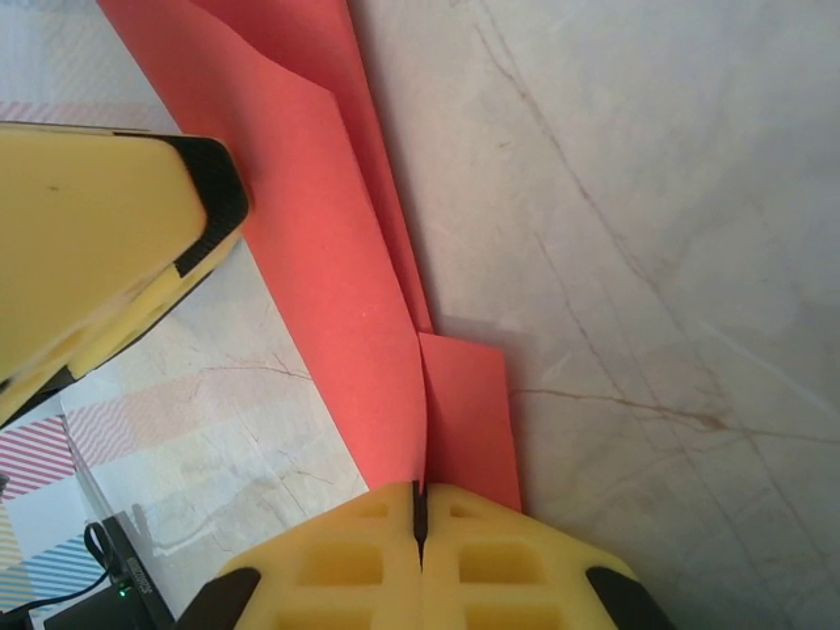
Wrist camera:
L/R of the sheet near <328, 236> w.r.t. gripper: Left.
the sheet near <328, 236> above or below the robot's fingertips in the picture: Above.
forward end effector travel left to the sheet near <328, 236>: 19 mm.
